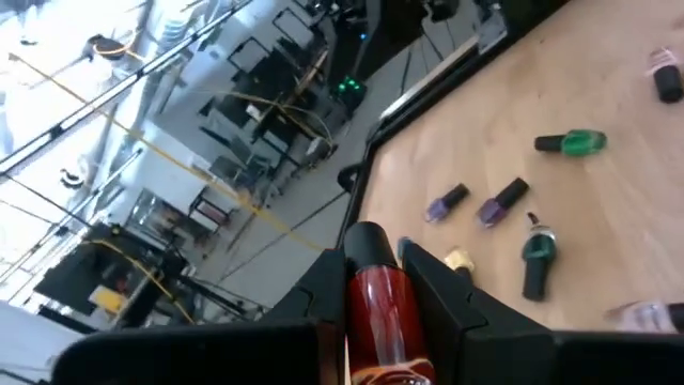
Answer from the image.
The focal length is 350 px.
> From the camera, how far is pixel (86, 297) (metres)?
2.28
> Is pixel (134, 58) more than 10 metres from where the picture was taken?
No
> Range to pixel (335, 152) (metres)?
4.69
